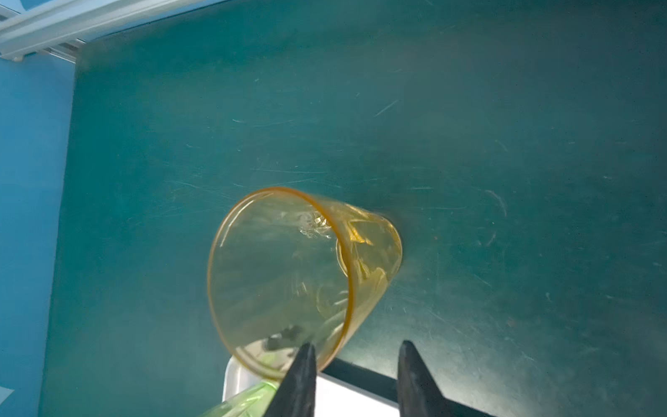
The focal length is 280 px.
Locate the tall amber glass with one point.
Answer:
(296, 270)

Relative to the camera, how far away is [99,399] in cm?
43.3

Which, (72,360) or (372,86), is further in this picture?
(72,360)

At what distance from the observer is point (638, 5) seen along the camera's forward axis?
176mm

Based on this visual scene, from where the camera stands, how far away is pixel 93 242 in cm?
46.0

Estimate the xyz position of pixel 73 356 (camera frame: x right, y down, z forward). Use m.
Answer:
(-0.405, 0.216, 0.470)

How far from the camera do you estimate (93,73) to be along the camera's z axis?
0.481 m

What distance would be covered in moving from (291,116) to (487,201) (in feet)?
0.670

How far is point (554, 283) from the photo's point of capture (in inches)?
7.58

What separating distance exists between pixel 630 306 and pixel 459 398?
0.431 feet

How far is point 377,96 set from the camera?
10.14 inches

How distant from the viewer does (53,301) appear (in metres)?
0.508

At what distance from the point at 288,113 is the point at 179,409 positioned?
1.167ft

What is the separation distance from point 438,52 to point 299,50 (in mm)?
145

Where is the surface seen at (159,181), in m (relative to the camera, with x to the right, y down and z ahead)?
(-0.232, -0.034, 0.392)

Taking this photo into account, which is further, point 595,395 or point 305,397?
point 595,395

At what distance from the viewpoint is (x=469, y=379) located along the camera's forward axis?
0.706ft

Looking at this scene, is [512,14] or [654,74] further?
[512,14]
